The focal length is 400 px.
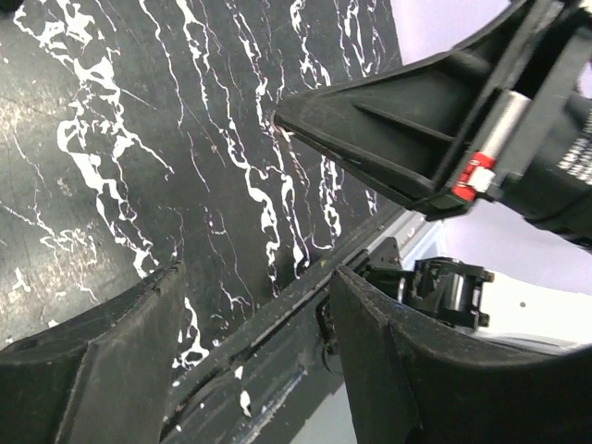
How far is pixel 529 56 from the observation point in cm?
17.8

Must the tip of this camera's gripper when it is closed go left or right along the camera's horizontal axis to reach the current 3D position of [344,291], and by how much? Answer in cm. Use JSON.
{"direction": "right", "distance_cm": 3.0}

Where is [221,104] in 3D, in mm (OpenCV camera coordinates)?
(-67, -105, 355)

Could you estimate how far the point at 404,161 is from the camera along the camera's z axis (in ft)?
0.62

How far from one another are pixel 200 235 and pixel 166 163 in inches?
2.64

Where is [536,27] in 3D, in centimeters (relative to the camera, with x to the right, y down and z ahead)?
(10.1, -8.2, 17.7)

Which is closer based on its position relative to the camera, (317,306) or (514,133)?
(514,133)

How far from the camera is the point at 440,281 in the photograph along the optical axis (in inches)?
17.31

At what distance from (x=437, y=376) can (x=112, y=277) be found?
0.871 ft

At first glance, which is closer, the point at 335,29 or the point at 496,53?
the point at 496,53

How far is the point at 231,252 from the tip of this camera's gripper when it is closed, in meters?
0.22

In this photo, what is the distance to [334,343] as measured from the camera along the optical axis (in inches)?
18.74

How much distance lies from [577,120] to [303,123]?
0.375 ft

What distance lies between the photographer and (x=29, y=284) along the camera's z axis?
23.4 cm

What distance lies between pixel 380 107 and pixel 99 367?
16.3 centimetres

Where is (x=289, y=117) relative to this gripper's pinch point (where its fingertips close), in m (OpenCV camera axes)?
(0.012, -0.069, 0.042)

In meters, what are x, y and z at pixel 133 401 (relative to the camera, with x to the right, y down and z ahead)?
(-0.037, 0.041, 0.088)

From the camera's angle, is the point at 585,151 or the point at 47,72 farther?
the point at 47,72

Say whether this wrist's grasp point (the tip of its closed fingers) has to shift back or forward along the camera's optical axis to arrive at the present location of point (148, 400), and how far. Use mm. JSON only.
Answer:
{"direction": "back", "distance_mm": 50}

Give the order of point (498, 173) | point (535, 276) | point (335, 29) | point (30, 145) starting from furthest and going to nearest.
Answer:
point (535, 276) → point (335, 29) → point (30, 145) → point (498, 173)

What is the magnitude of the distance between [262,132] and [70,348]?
1.138 feet

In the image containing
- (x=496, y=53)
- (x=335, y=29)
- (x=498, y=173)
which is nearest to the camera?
(x=498, y=173)

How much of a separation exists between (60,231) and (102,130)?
0.249ft

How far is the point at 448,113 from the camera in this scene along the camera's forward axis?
189 mm

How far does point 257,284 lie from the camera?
1.281ft

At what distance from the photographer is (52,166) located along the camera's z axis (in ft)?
0.80

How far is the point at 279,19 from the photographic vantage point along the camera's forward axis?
417 mm
